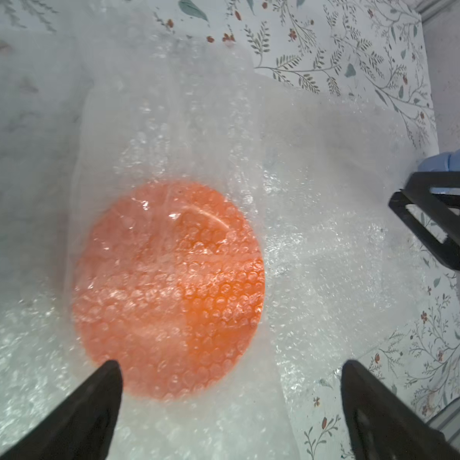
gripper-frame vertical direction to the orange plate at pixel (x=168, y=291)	down
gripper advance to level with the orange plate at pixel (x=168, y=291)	9 cm
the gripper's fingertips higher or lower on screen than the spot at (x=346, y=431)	higher
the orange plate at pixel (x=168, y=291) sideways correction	left: 5 cm
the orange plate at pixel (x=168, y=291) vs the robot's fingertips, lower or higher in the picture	higher
